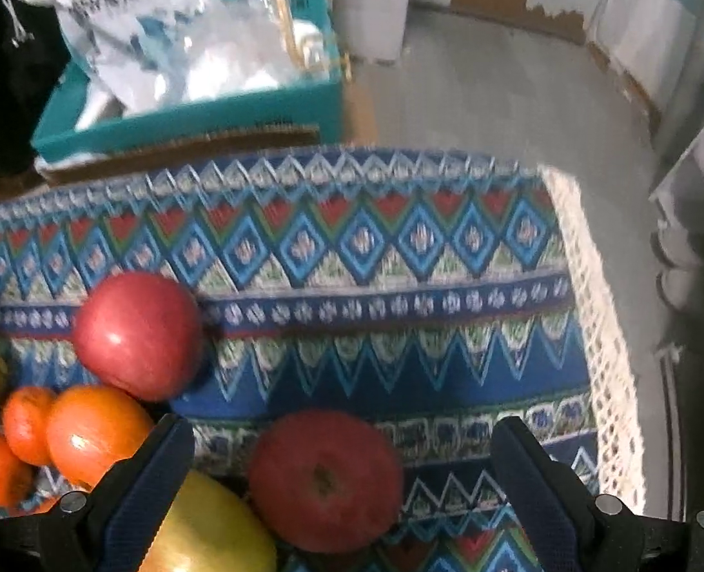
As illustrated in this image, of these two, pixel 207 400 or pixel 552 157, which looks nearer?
pixel 207 400

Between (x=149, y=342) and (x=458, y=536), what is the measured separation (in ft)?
0.591

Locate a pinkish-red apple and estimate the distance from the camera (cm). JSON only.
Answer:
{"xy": [139, 335], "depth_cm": 15.7}

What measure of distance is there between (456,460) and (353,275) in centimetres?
12.2

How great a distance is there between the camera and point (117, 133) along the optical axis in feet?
1.101

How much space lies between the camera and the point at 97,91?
0.392 meters

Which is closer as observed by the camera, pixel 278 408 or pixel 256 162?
pixel 278 408

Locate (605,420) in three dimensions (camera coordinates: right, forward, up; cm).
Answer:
(14.2, 18.1, -7.2)

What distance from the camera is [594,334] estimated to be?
0.204m

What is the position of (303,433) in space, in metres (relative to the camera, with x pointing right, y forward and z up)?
(-0.020, 0.156, -0.061)

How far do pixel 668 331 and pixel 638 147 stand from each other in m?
0.600

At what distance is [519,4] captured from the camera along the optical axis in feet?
3.631

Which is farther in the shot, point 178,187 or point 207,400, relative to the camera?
point 178,187

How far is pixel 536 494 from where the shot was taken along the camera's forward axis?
78 millimetres

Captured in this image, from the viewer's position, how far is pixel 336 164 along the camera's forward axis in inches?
10.12

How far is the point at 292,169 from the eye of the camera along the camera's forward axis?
254mm

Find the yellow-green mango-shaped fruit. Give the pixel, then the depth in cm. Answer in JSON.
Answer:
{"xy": [209, 555], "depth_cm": 12.5}

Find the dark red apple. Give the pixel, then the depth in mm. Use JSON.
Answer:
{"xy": [326, 481], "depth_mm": 142}

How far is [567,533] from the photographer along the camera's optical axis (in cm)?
6.1

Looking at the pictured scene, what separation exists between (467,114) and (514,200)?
29.53 inches
